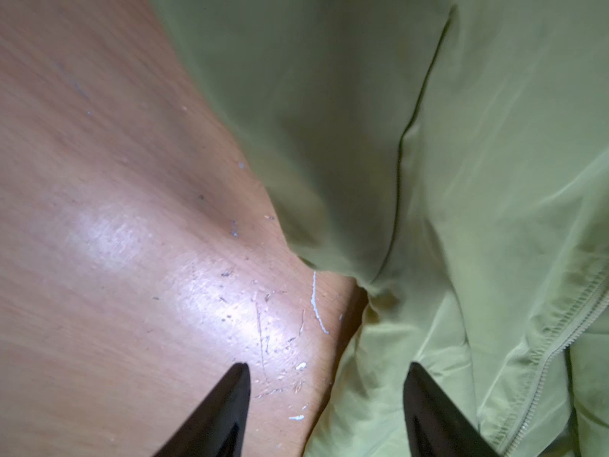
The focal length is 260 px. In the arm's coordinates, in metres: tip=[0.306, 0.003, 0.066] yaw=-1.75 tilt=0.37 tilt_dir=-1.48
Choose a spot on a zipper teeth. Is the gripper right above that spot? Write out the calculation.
Zipper teeth: at (575, 335)
Going straight down, the gripper lands at: (284, 289)
Gap right in the picture ≈ 0.217 m
Gap up in the picture ≈ -0.060 m
Picture right, in the arm's axes = (cos(yaw), sin(yaw)) = (cos(-1.75), sin(-1.75)) = (-0.178, -0.984)
Picture up, in the arm's axes = (-sin(yaw), cos(yaw)) = (0.984, -0.178)
Move = gap right * picture right + gap up * picture up = 0.217 * (-0.178, -0.984) + (-0.060) * (0.984, -0.178) = (-0.098, -0.203) m
Goal = tip + move = (0.306, 0.003) + (-0.098, -0.203) = (0.208, -0.200) m
Length of the move = sqrt((-0.098)^2 + (-0.203)^2) = 0.225 m
Lined up (within 0.02 m)? 0.225 >= 0.02, so no
